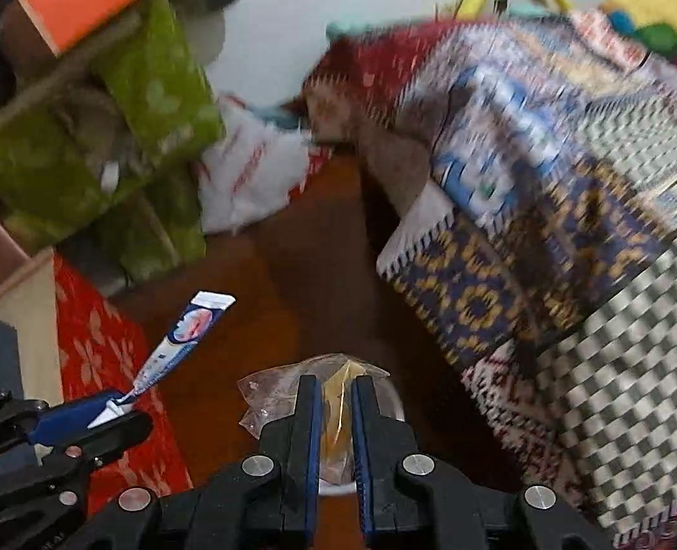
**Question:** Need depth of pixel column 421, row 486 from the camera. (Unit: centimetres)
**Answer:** 6.7

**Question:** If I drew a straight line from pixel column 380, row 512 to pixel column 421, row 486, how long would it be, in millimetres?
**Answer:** 10

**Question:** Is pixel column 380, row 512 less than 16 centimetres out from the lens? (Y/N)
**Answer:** Y

